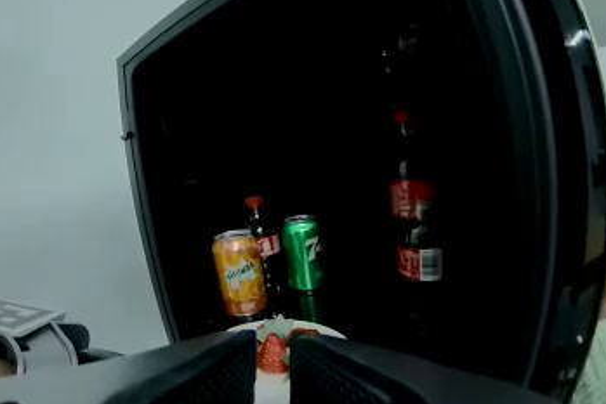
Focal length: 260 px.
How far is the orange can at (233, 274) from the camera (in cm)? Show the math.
True size ≈ 6.0 cm
Opposite edges: (217, 277), (262, 271)
Size in pixels = √((262 − 217)² + (277 − 271)²) = 45 px
Distance = focal length × true size / size in pixels = 260 × 6.0 / 45 = 34.7 cm
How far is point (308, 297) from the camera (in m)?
0.403
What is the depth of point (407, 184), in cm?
27.4
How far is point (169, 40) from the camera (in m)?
0.229
